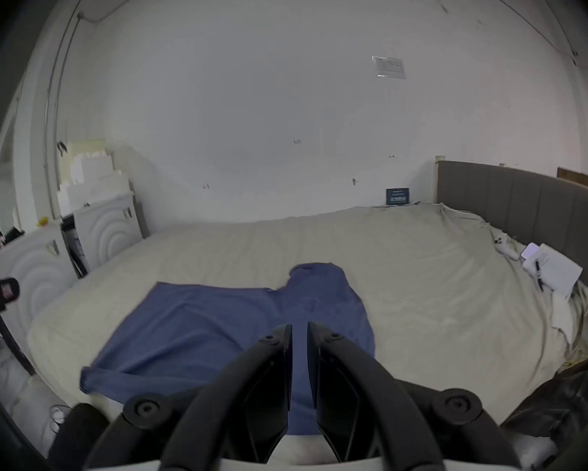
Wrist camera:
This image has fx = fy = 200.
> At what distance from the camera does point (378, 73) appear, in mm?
The depth is 999 mm.
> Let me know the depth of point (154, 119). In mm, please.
Somewhere near 1125 mm.
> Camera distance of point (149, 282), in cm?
The depth is 62.2 cm.
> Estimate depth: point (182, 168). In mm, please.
1259 mm.
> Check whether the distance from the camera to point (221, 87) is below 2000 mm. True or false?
true
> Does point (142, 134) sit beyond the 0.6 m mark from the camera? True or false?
true
